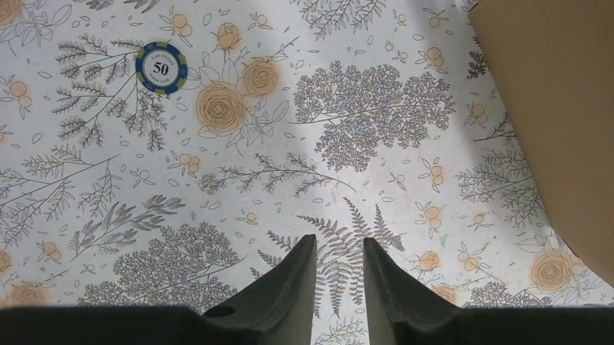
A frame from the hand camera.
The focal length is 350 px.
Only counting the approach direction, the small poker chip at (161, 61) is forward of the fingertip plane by 6.9 in.
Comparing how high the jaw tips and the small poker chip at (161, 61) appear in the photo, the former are lower.
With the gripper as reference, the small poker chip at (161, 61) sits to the left.
